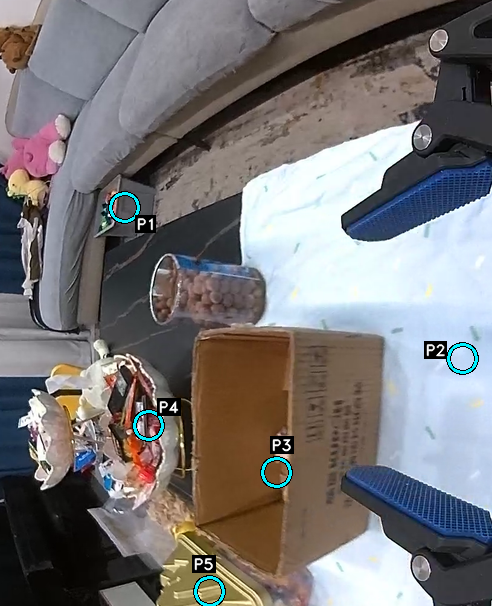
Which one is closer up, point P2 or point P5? Point P2
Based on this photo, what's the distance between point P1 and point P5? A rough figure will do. Approx. 165cm
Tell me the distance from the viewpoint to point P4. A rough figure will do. Approx. 58cm
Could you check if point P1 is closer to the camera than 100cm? No
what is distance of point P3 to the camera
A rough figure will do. Approx. 46cm
